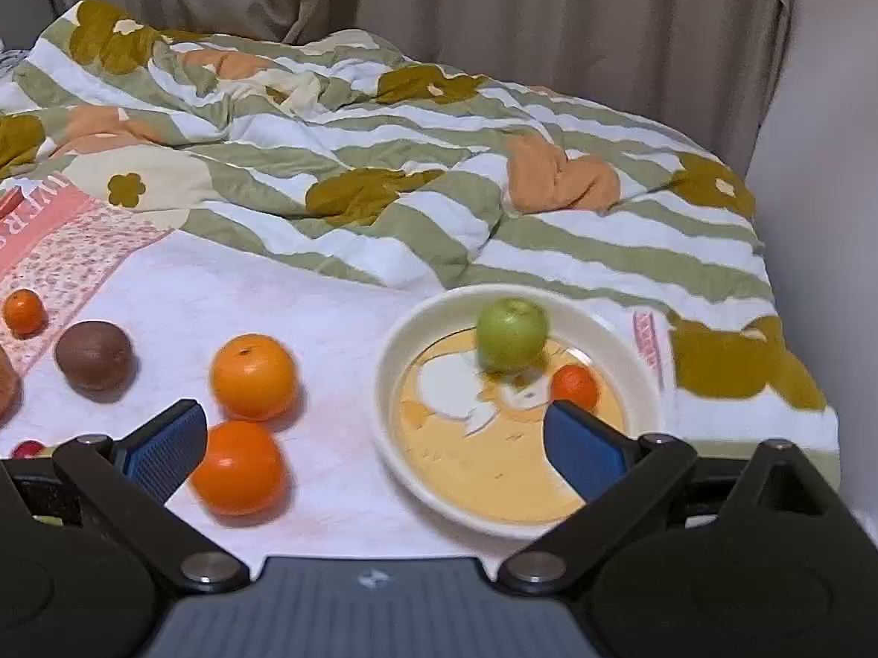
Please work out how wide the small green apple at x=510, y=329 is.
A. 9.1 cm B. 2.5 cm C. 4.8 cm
C.
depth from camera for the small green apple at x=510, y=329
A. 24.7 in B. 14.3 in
B.
